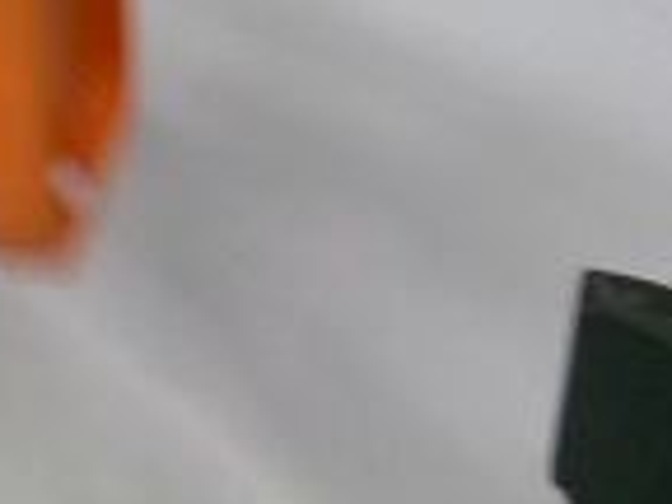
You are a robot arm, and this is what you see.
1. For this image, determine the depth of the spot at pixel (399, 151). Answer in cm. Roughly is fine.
28
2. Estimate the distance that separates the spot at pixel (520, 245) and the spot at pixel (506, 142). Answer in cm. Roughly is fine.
4
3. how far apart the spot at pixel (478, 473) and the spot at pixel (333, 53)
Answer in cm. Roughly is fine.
14
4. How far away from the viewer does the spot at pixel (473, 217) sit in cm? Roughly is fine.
26
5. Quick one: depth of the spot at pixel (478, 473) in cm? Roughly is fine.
21
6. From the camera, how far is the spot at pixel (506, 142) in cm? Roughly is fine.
28
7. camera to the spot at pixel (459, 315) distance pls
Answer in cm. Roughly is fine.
24
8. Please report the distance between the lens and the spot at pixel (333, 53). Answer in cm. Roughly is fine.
31
